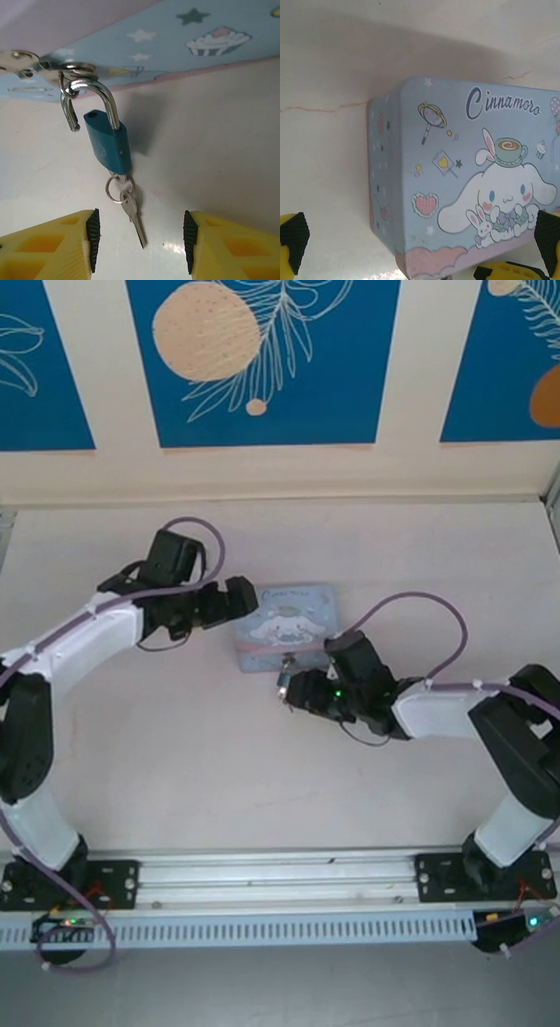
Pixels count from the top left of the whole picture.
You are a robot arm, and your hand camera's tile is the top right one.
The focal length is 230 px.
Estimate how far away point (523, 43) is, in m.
0.301
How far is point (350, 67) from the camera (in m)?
0.193
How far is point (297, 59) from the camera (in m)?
0.174
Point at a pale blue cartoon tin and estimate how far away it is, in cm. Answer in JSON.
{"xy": [463, 175], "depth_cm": 15.3}
